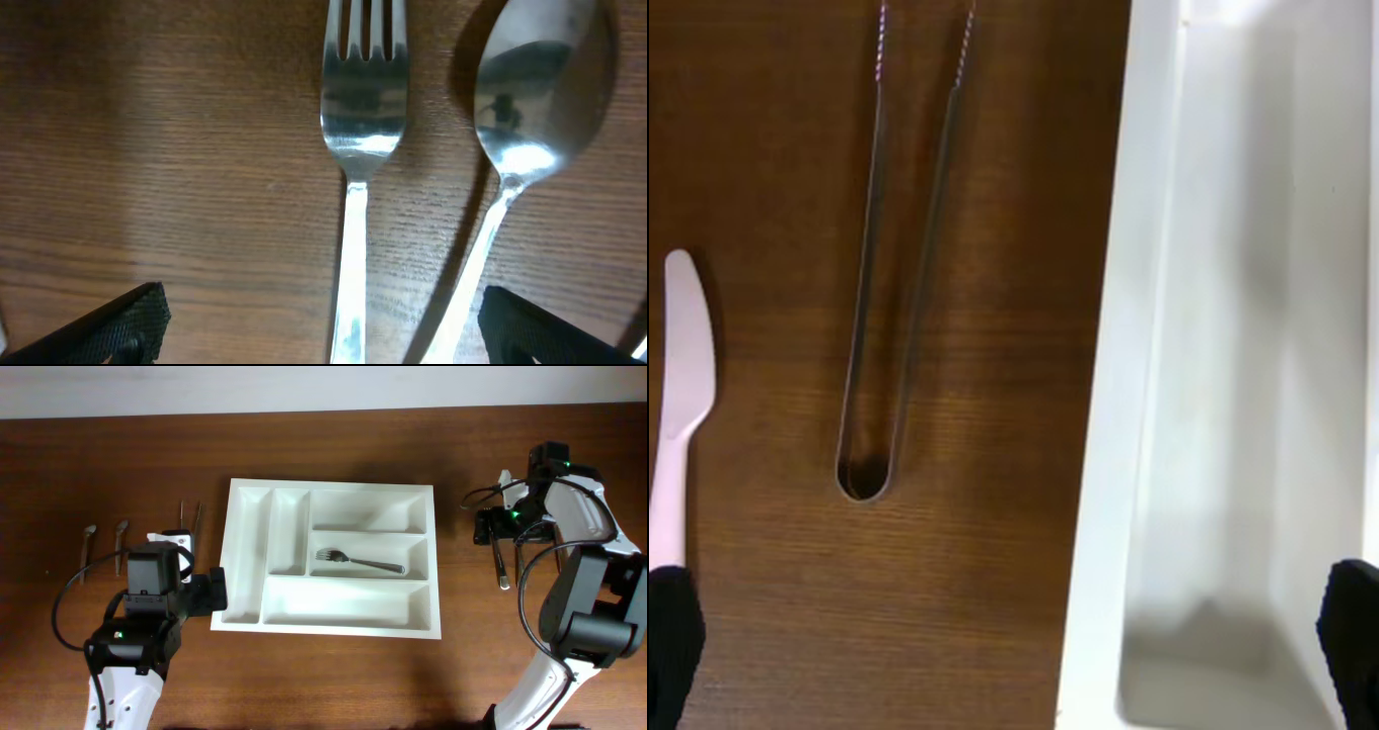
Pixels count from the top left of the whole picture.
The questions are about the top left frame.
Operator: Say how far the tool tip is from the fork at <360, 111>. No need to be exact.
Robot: 58mm, roughly.
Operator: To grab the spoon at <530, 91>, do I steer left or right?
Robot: right
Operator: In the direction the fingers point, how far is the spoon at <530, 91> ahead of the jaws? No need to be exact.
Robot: Still 30mm.
